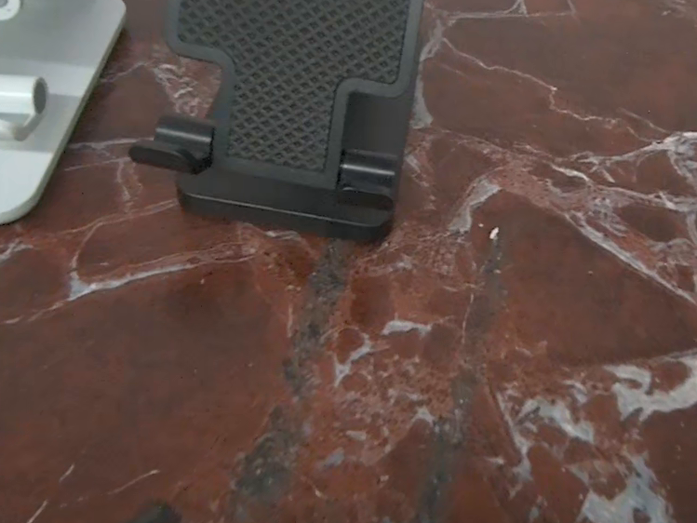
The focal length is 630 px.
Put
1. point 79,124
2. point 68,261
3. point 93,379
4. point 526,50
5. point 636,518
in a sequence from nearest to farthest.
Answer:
1. point 636,518
2. point 93,379
3. point 68,261
4. point 79,124
5. point 526,50

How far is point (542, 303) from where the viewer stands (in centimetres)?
20.6

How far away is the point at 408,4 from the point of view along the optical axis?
17.3cm

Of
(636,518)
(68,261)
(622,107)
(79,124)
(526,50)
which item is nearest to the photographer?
(636,518)

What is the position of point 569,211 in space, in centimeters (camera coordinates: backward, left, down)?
(-23.1, -8.5, -1.7)

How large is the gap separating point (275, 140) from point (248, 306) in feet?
0.15

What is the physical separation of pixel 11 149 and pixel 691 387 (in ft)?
0.74

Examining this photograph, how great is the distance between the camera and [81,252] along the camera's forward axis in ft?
0.69

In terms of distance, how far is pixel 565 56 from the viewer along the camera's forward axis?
0.949ft

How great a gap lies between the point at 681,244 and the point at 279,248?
0.489ft

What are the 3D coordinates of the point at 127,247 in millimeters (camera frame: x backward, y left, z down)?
(-212, 64, -6)

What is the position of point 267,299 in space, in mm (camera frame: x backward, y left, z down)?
(-204, 22, 10)

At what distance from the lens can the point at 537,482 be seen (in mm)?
173

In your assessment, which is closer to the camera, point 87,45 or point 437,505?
point 437,505

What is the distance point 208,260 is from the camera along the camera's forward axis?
0.21 meters

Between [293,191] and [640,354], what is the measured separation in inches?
4.92

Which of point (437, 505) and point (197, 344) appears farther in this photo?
point (197, 344)

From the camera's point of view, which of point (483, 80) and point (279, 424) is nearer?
point (279, 424)

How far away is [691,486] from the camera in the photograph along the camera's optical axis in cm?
17.3

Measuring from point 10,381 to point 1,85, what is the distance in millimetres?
78

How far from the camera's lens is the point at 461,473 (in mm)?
175

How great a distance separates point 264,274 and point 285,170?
0.03 meters

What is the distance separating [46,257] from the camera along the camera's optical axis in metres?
0.21
